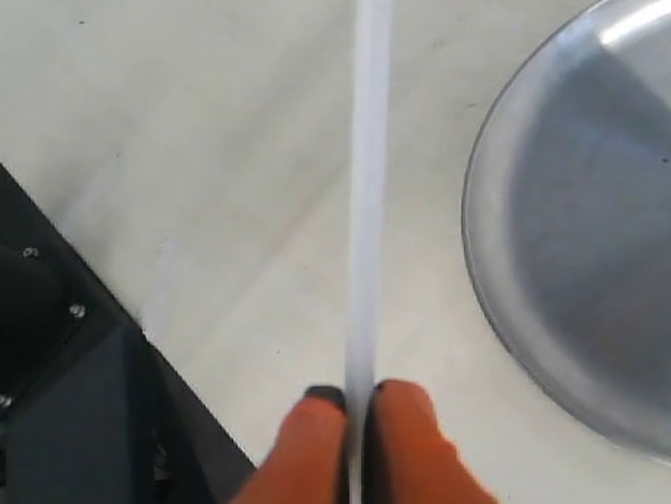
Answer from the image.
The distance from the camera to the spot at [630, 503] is 11.8in.
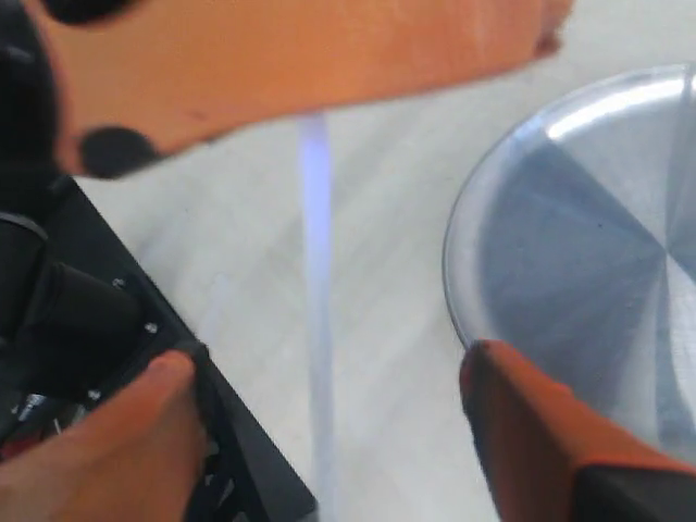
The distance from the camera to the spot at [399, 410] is 13.7in.
